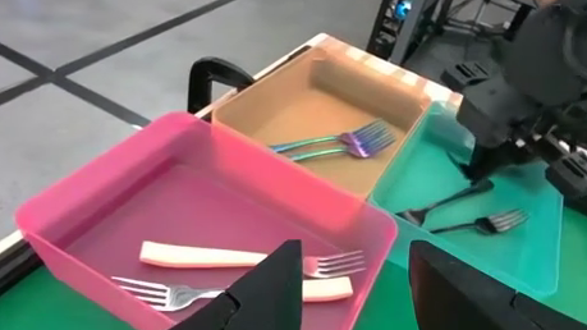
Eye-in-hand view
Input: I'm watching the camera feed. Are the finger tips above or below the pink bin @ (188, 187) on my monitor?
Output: below
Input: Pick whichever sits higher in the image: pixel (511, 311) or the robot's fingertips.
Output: the robot's fingertips
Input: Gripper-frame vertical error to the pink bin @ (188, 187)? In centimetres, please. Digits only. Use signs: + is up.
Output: -9.3
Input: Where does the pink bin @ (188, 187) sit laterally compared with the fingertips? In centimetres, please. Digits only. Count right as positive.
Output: -14.7
